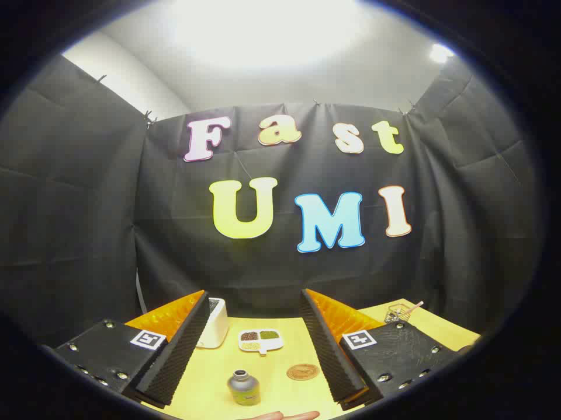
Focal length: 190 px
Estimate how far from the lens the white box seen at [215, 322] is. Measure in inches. 18.3
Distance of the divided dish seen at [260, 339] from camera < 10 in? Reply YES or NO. NO.
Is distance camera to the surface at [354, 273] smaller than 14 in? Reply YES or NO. NO.
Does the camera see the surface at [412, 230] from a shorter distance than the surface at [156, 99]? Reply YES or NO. YES.
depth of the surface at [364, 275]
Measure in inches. 31.5
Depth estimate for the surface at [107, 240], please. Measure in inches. 23.1
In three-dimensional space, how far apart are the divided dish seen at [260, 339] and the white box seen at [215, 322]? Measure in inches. 7.5
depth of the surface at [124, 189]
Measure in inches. 28.7
